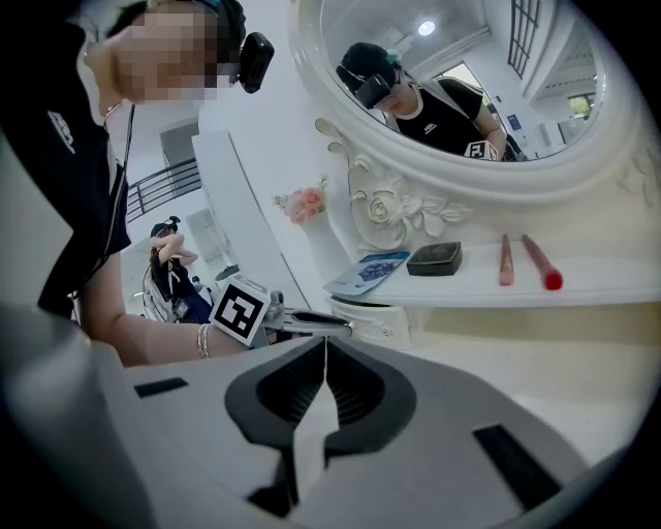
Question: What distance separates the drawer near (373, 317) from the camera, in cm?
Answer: 22.5

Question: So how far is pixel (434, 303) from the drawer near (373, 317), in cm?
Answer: 10.1

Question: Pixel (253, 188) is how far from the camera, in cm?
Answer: 84.9

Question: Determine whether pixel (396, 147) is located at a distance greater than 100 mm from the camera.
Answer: yes

